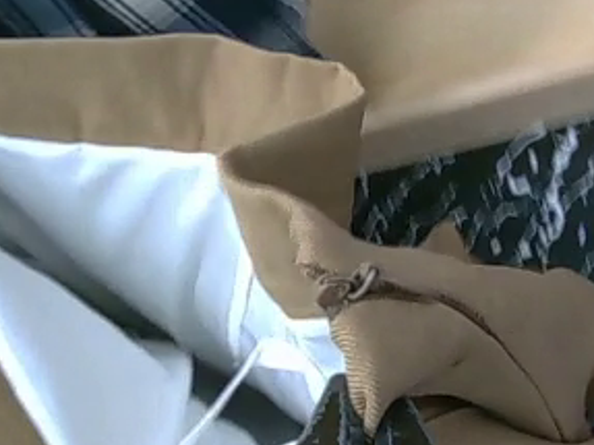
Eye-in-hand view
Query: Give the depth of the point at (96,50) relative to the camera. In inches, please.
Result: 9.8
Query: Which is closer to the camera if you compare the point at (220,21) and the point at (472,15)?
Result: point at (220,21)
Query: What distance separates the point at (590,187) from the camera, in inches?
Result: 21.2
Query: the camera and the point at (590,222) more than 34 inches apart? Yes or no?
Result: No
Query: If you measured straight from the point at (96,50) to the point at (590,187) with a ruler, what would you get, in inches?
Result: 15.3
